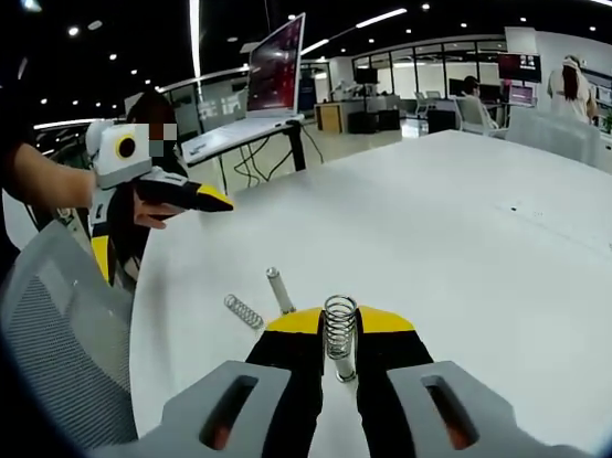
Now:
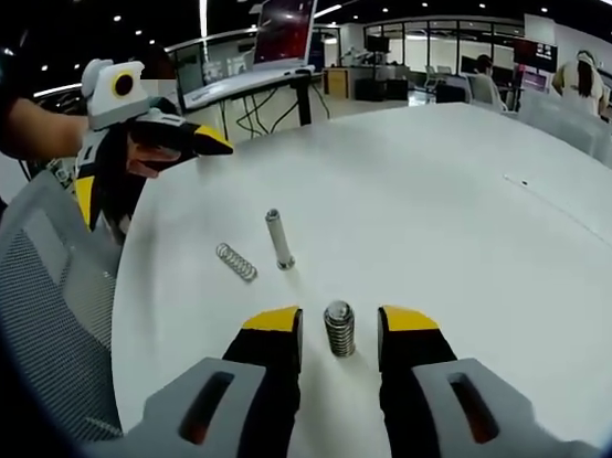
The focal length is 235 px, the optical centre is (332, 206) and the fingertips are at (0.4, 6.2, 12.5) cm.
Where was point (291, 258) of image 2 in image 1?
[292, 308]
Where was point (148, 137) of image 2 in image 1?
[153, 195]
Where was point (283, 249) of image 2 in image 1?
[285, 301]
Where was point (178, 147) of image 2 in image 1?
[182, 204]
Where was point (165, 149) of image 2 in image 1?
[169, 205]
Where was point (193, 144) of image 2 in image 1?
[196, 202]
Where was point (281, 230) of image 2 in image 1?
[282, 285]
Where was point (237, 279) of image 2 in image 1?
[245, 327]
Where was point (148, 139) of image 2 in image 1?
[153, 196]
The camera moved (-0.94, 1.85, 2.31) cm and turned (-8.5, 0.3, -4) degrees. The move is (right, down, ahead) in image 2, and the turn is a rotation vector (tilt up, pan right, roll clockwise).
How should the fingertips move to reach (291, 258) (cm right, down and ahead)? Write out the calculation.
Same point in image 1: (292, 308)
Lens distortion: small
Without the rotation = (292, 308) rotated by (8.5, -0.3, 4) degrees = (287, 266)
Shift in y = 266 - 258 = 8 px, too small to triangulate
Depth ≈ 20.4 cm
Right of the camera ≈ -3.7 cm
Down from the camera ≈ 4.6 cm
From the fingertips = (right, down, depth) - fingertips = (-3.7, 4.6, 20.4) - (0.4, 6.2, 12.5) = (-4.1, -1.6, 7.9) cm
If I closed now, would that point be between the fingertips? no
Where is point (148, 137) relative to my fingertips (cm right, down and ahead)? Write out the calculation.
Same point in image 1: (153, 195)
Lens distortion: too large to triangulate
Depth ≈ 19.6 cm
Right of the camera ≈ -20.8 cm
Down from the camera ≈ -7.9 cm
From the fingertips = (right, down, depth) - fingertips = (-20.8, -7.9, 19.6) - (0.4, 6.2, 12.5) = (-21.2, -14.1, 7.1) cm
If I closed now, would that point be between the fingertips? no
